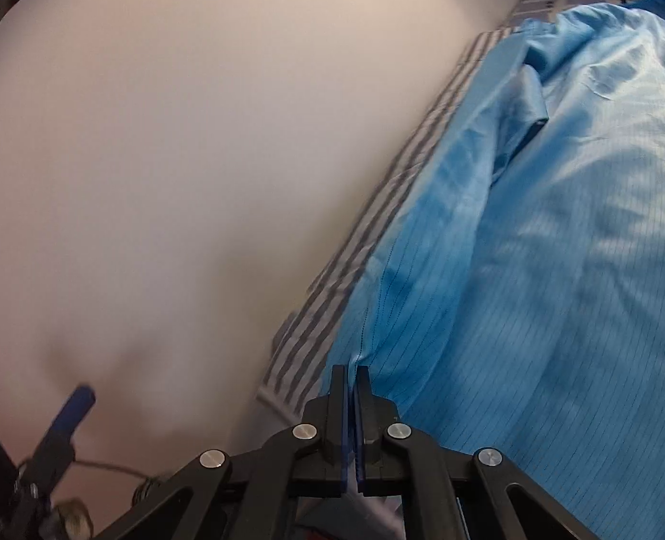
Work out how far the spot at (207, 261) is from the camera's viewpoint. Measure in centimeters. 29.8 centimeters
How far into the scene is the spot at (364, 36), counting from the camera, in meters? 0.291 meters
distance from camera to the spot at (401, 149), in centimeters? 37.0 centimeters
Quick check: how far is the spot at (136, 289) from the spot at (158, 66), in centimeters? 24.0 centimeters
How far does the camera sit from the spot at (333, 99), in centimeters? 30.6 centimeters
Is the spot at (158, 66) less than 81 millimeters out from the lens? no
